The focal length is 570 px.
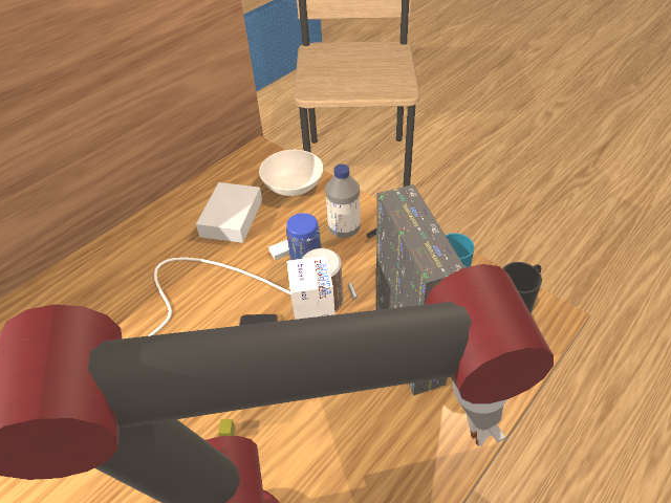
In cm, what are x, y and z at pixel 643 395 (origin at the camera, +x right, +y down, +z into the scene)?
(92.2, 43.2, 166.6)

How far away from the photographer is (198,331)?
498mm

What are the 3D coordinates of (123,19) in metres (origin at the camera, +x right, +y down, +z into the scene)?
(-0.380, -0.417, 1.059)

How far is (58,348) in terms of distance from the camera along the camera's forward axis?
0.454 metres

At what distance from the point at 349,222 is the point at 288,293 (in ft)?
0.649

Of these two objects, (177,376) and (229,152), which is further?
(229,152)

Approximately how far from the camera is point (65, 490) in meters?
0.884

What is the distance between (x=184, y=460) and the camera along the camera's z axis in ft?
1.871

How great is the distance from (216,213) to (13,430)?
837 mm

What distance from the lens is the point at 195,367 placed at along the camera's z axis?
470 mm

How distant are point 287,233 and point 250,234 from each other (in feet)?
0.536

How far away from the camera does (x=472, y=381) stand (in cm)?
52.2

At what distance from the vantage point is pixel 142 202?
1.294 metres

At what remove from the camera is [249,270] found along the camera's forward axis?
1.166 m

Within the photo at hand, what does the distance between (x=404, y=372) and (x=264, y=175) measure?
0.883 metres

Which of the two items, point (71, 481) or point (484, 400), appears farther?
point (71, 481)

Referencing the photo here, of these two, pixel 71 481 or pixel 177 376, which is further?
pixel 71 481

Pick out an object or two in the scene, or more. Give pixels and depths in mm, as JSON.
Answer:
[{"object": "box", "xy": [230, 212], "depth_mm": 1227}, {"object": "jar", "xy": [302, 235], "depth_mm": 1075}, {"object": "bowl", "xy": [290, 172], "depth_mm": 1362}]
